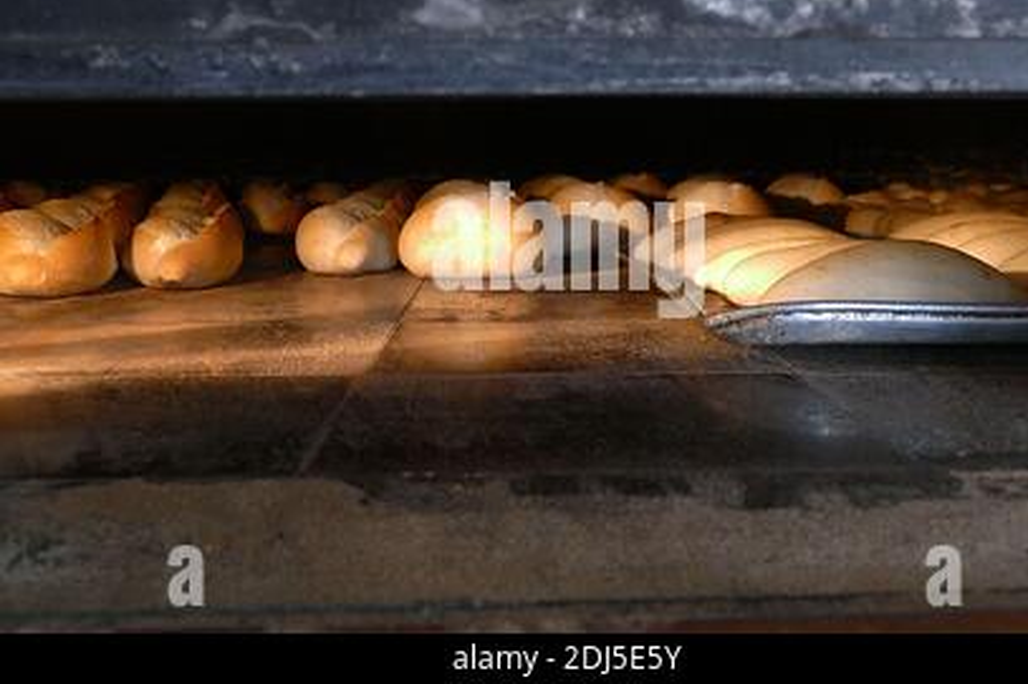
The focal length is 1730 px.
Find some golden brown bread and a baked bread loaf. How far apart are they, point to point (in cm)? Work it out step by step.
Golden brown bread: at (460, 235), depth ~ 127.7 cm
Baked bread loaf: at (892, 276), depth ~ 108.1 cm
Difference across the image ~ 28.3 cm
Depth difference = 127.7 - 108.1 = 19.6 cm
Distance = sqrt(difference across the image**2 + depth difference**2) = sqrt(28.3**2 + 19.6**2) = 34.4 cm
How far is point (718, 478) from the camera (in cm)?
83.8
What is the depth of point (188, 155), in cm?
160.5
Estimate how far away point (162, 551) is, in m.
0.78
